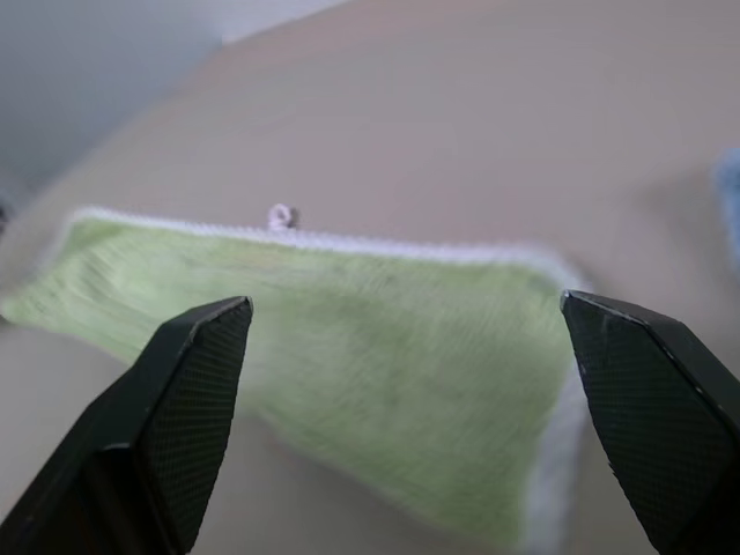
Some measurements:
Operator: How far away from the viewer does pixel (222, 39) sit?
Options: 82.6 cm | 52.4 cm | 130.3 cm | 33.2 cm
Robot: 82.6 cm
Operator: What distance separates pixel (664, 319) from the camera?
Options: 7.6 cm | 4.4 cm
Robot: 7.6 cm
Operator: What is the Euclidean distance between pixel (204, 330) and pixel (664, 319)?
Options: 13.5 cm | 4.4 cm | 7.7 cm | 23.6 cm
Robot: 7.7 cm
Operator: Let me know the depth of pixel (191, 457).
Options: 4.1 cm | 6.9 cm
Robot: 6.9 cm
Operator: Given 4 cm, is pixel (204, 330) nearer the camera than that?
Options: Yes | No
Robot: No
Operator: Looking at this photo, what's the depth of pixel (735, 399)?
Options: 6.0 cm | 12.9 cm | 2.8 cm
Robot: 6.0 cm
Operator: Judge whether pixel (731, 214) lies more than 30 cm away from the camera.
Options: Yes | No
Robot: No
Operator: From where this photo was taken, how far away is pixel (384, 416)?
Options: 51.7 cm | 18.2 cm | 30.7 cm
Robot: 18.2 cm
